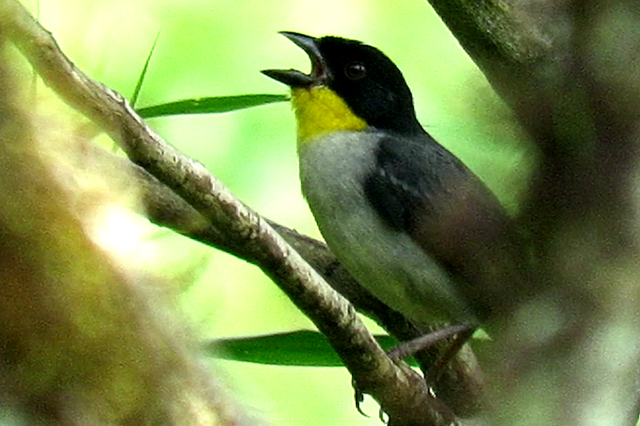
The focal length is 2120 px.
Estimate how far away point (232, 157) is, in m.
0.972
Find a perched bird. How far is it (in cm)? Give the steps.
Pixel: (391, 188)
Endpoints: (295, 32), (477, 324)
Size in pixels = √((477 - 295)² + (324 - 32)²) = 344 px
True size ≈ 12.0 cm
Distance = focal length × true size / size in pixels = 2120 × 12.0 / 344 = 74.0 cm
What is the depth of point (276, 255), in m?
0.517
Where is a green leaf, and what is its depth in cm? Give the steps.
Pixel: (285, 348)
Endpoints: (211, 348), (395, 344)
Size in pixels = √((395 - 211)² + (348 - 344)²) = 184 px
True size ≈ 5.6 cm
Distance = focal length × true size / size in pixels = 2120 × 5.6 / 184 = 64.5 cm
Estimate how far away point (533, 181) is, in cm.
30.3
